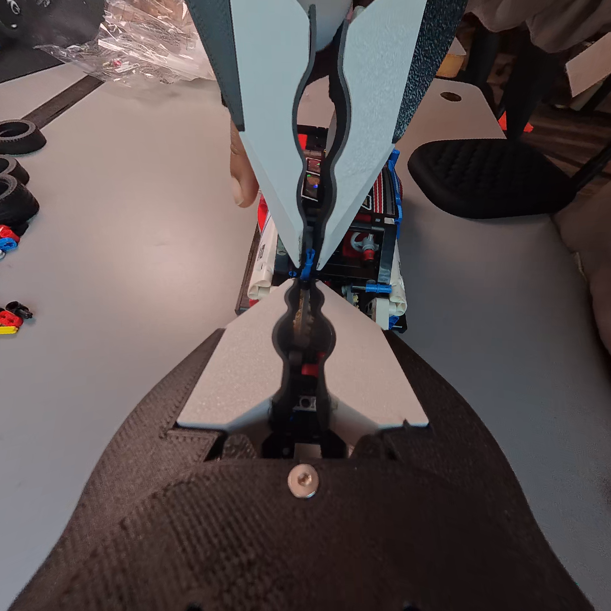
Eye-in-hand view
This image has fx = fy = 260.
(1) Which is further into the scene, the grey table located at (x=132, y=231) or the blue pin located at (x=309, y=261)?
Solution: I'd go with the grey table.
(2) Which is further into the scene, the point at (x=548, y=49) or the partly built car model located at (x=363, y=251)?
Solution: I'd go with the point at (x=548, y=49).
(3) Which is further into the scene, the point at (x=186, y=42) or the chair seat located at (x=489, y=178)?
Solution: I'd go with the point at (x=186, y=42).
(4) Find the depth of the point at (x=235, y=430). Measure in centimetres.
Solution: It's 6.4 cm away.
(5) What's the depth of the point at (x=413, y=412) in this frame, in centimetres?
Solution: I'd estimate 6.7 cm.
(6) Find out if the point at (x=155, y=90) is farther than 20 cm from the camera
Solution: yep
